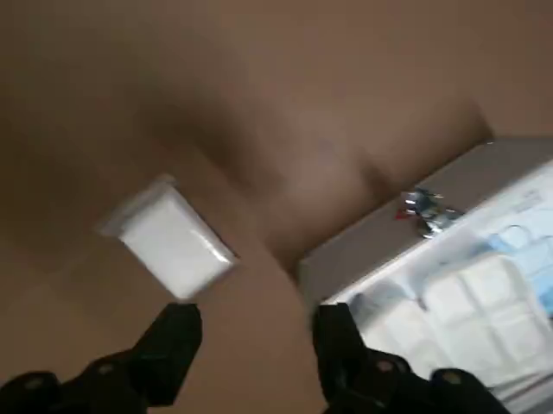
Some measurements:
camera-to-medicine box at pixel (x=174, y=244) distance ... 33.4 centimeters
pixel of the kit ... (x=449, y=285)
